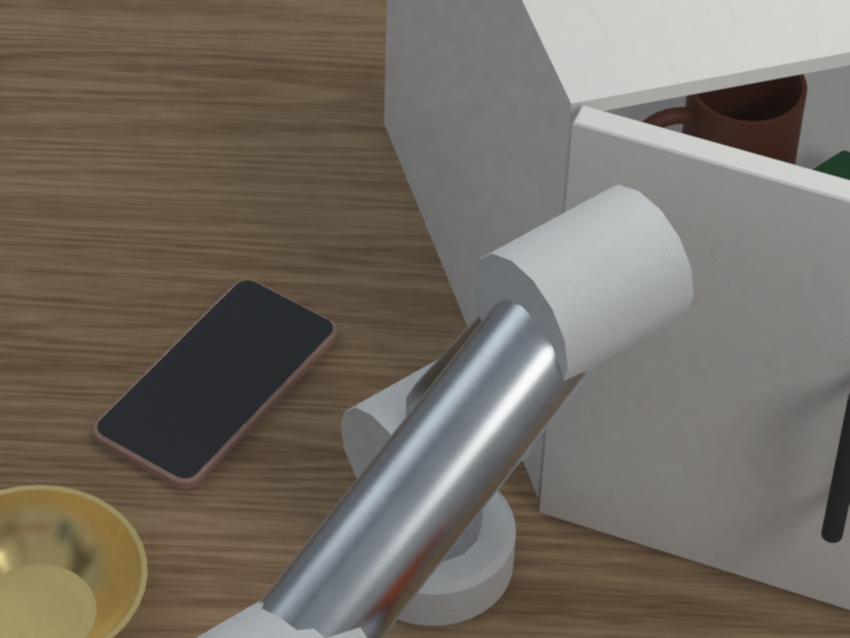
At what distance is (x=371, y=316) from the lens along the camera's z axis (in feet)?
5.610

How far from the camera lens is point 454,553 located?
1.544m

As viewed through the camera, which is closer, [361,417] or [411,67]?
[361,417]

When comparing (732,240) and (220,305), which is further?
(220,305)

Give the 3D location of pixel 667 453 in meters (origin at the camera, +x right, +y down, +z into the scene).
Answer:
(0.126, 0.070, 1.537)

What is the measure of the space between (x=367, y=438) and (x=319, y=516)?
0.130 metres

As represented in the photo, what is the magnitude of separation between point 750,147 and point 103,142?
15.65 inches

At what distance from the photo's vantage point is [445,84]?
1.644 meters

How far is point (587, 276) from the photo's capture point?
1282 mm

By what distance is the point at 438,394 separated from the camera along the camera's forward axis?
1.290m

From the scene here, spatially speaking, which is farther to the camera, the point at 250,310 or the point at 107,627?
the point at 250,310

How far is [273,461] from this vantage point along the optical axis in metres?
1.634

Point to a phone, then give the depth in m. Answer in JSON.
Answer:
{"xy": [214, 383], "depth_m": 1.661}

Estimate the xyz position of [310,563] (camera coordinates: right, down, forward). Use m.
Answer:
(-0.049, 0.105, 1.272)

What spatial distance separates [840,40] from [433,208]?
0.359 metres

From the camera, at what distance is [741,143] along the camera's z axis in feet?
5.570

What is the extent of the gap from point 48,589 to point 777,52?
1.569 feet

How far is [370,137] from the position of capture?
1.812m
